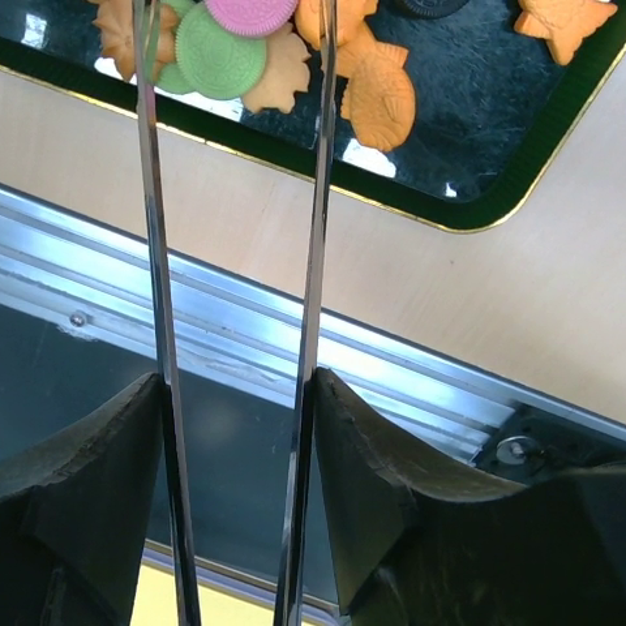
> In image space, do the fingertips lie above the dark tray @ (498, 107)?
No.
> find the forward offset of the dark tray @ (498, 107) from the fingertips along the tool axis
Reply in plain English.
16.7 centimeters or so.
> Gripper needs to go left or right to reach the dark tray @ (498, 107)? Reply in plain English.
I'd say right.
